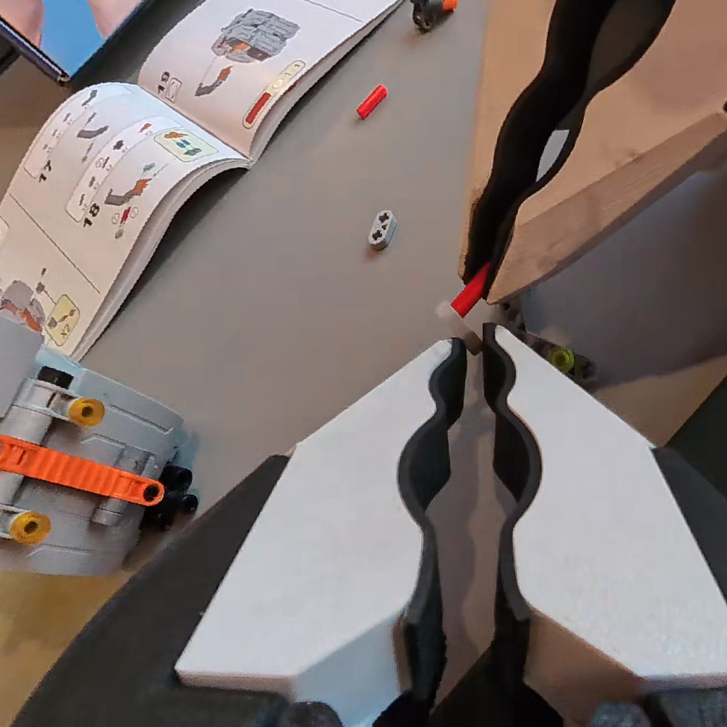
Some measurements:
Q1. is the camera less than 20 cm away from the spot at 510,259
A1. yes

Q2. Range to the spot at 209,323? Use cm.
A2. 26.5 cm

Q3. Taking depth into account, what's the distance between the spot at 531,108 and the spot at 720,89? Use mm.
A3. 40 mm

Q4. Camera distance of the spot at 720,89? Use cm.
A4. 9.6 cm

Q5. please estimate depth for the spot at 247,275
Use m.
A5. 0.266 m

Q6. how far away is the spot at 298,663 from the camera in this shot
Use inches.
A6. 2.6 in

